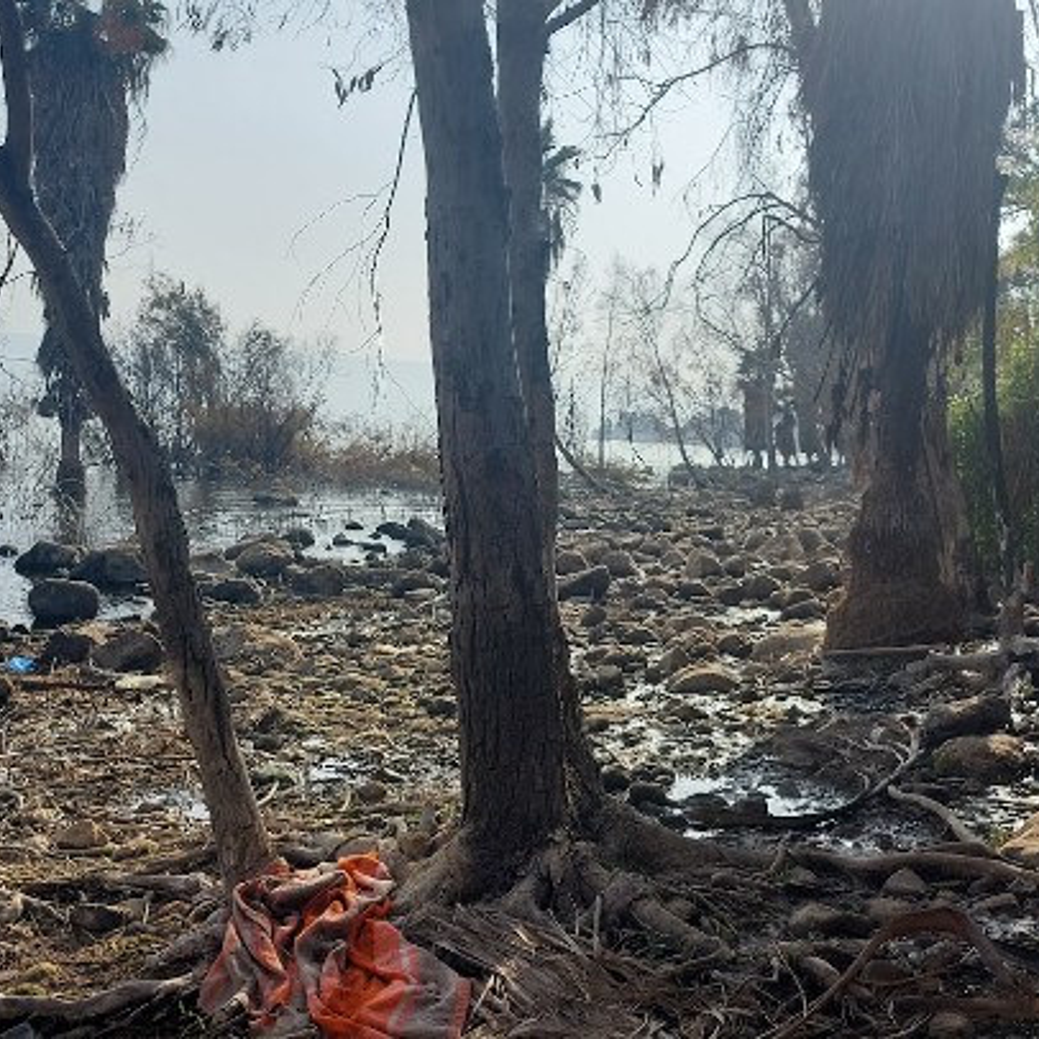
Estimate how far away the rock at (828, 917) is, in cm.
534.8
